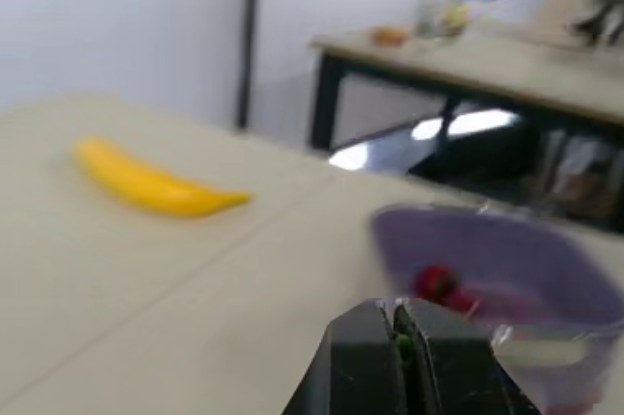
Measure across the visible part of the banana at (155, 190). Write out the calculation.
Actual span ~ 3.7 cm
Edge pixels: (149, 208), (164, 169)
Apparent span = sqrt((164 - 149)**2 + (208 - 169)**2) = 42 px
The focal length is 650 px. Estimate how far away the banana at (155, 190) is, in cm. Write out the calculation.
Depth = focal length * actual span / apparent span = 650 * 3.7 / 42 = 57.3 cm
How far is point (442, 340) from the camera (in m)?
0.076
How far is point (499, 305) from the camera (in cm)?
46.7
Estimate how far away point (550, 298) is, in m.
0.455
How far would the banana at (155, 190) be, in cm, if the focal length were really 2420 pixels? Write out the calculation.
Depth = focal length * actual span / apparent span = 2420 * 3.7 / 42 = 213.2 cm
